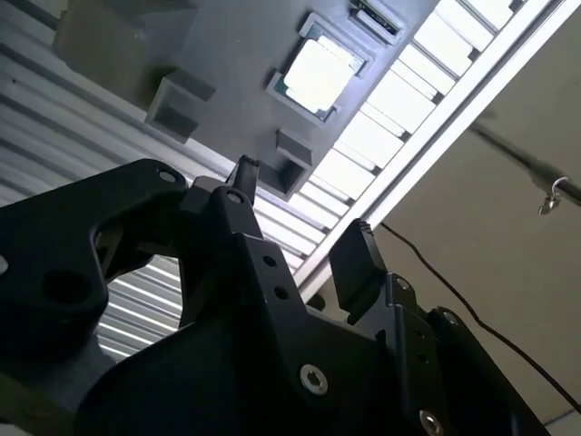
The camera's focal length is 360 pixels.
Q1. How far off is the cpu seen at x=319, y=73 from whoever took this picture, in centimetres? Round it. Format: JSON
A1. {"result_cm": 27}

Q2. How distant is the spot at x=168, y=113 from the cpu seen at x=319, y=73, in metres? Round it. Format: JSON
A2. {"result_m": 0.12}

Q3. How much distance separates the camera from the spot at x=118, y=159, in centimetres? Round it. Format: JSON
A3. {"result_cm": 32}

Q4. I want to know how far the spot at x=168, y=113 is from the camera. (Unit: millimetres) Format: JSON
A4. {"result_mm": 283}

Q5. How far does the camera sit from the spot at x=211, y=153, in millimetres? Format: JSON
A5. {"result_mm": 321}

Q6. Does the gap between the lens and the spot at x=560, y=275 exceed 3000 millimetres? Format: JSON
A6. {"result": false}

